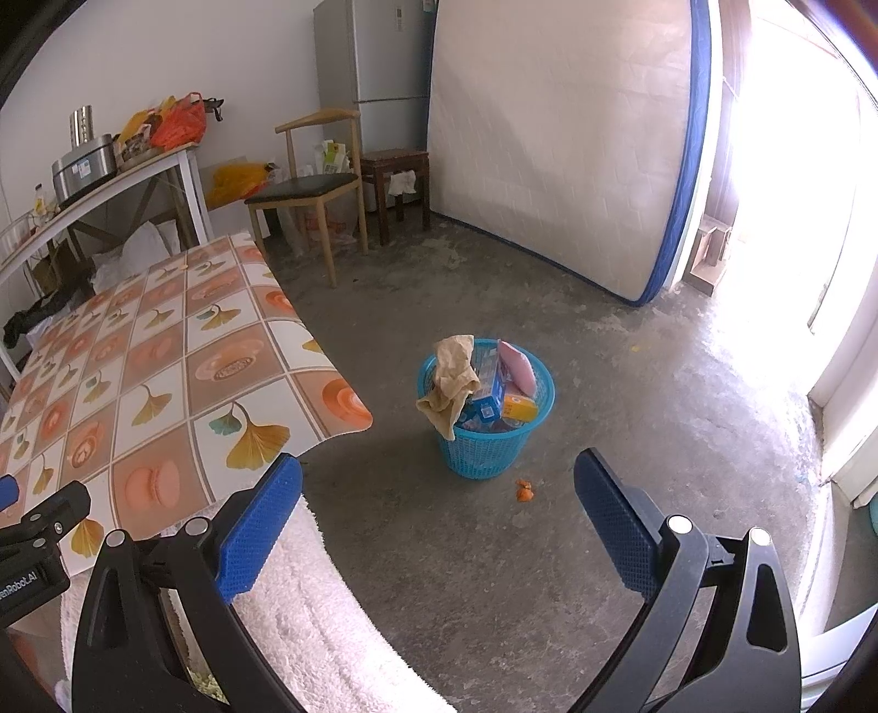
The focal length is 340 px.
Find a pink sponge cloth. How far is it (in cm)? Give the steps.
Pixel: (519, 367)
Edge pixels: (505, 341), (534, 395)
Span in the image = sqrt((534 - 505)^2 + (395 - 341)^2) = 61 px
Physical span: about 11.5 cm
Distance from the camera = focal length * physical span / span in the image = 340 * 11.5 / 61 = 64.1 cm
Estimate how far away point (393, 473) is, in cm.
72.5
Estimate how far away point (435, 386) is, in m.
0.57
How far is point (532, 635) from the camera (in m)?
0.45
